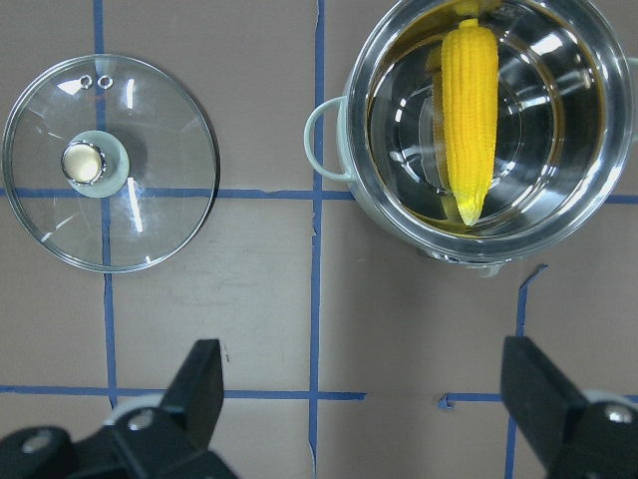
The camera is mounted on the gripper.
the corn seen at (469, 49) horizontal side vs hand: Right
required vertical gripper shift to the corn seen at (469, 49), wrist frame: Up 0.148 m
